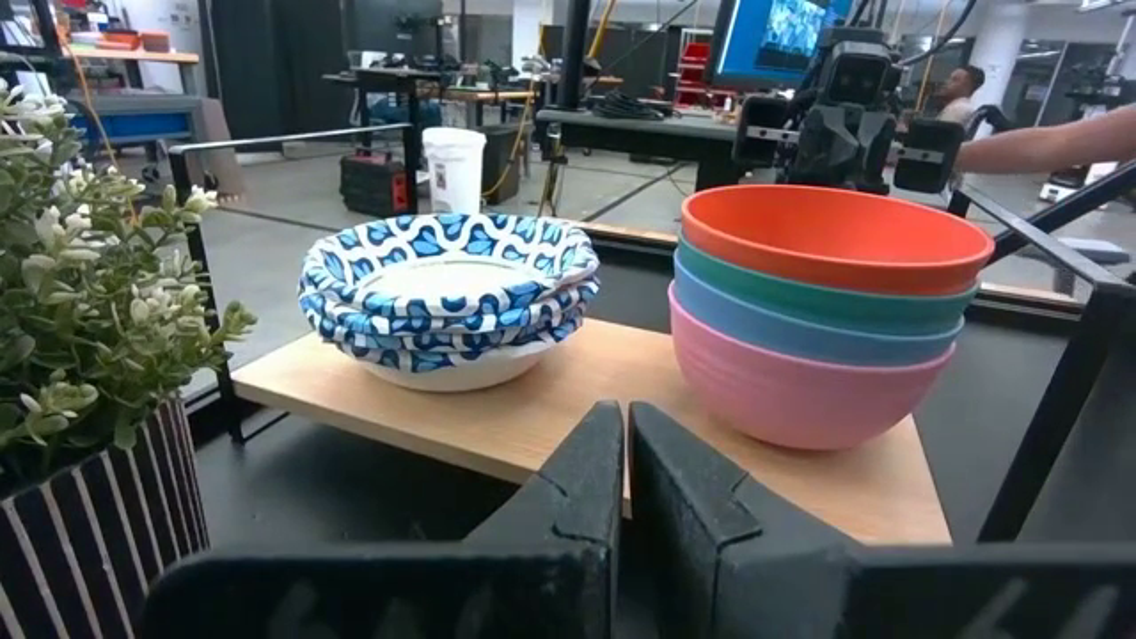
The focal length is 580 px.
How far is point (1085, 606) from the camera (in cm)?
3.6
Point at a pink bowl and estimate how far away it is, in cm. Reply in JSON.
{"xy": [810, 405], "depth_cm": 26.7}
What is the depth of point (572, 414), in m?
0.341
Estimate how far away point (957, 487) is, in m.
0.366
